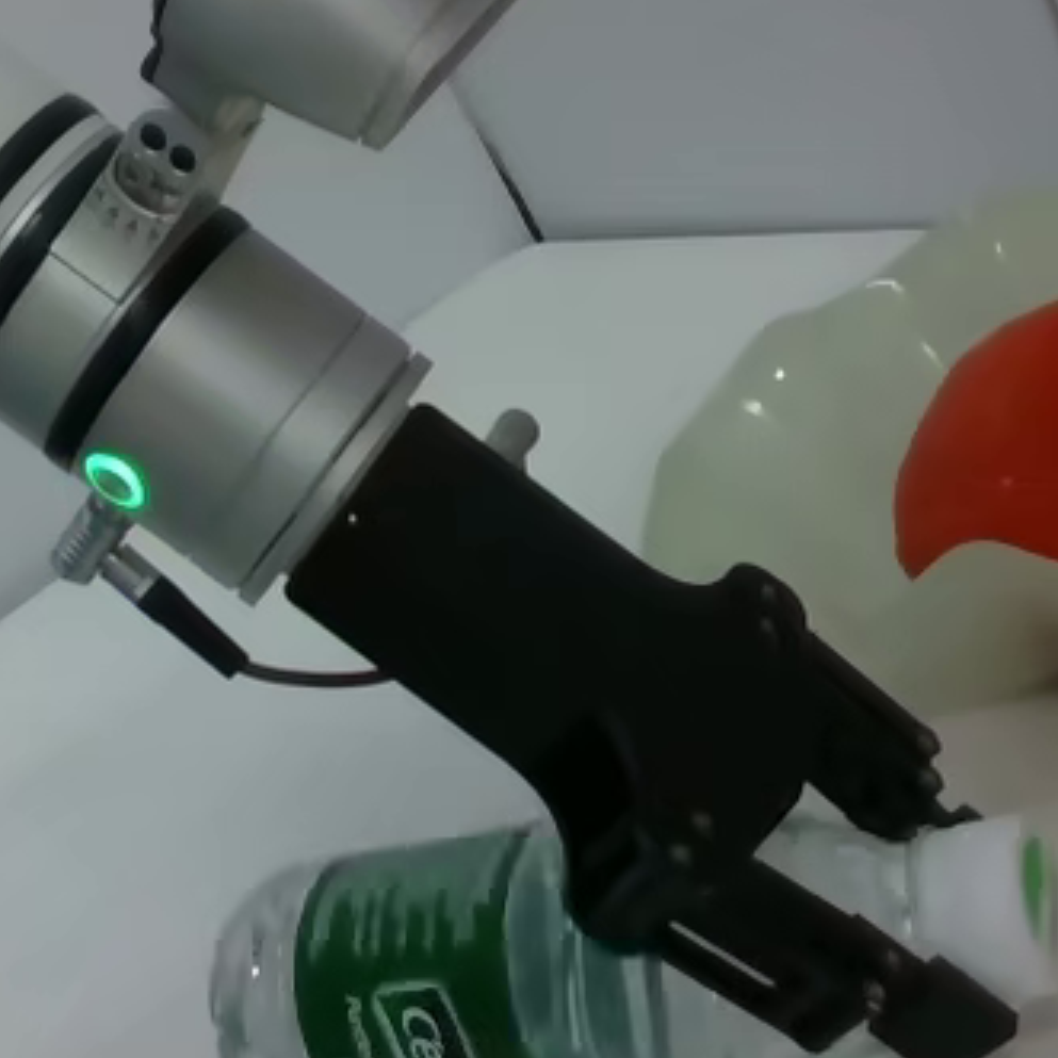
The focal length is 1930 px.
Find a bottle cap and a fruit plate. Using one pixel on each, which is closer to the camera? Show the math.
Bottle cap: pixel (989, 871), depth ≈ 34.4 cm
Fruit plate: pixel (784, 471), depth ≈ 54.6 cm
Compare the depths: 34.4 < 54.6
Closer: bottle cap
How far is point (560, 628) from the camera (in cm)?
32.0
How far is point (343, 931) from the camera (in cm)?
39.6
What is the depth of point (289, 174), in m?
0.963
